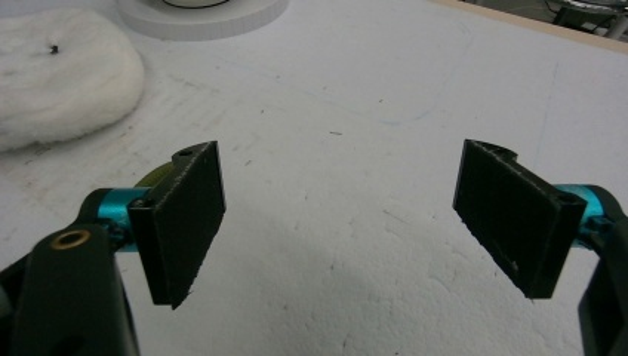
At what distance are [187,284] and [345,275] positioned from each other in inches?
3.28

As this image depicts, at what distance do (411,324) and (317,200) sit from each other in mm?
74

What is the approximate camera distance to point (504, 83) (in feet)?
0.804

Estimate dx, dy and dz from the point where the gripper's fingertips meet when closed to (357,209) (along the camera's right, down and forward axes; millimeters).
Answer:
(15, 11, 59)

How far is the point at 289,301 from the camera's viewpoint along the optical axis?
14.1cm

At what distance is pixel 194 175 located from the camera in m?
0.091

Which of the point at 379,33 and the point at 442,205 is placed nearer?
the point at 442,205

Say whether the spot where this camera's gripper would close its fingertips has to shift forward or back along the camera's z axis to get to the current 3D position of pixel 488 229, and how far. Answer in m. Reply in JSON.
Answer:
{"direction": "back", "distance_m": 0.019}

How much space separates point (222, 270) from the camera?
14.9cm

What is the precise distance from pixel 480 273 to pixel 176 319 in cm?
13.8

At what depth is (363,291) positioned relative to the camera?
144 mm

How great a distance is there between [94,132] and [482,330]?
241 mm

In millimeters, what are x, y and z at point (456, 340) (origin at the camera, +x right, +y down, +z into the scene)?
(59, 67, 132)

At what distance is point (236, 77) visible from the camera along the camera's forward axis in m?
0.245

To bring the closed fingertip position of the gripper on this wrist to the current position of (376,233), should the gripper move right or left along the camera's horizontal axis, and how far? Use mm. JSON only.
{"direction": "right", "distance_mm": 23}

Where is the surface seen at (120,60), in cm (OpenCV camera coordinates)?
(-12.8, -7.8, 21.2)

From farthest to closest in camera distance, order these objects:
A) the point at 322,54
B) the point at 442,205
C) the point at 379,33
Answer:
the point at 379,33, the point at 322,54, the point at 442,205

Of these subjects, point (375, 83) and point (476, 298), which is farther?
point (375, 83)

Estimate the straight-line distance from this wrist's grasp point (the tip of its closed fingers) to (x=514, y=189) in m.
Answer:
0.052

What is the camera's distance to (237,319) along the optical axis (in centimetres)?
13.6

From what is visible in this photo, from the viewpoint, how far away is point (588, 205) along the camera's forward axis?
0.259 feet

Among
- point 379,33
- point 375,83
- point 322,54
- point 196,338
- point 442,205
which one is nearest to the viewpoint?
point 196,338

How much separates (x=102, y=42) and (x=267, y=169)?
148 millimetres

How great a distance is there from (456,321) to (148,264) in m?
0.124

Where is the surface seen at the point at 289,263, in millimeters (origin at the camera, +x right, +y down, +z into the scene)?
(-11, 40, 152)

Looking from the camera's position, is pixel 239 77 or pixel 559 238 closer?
pixel 559 238

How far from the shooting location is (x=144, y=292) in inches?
5.58
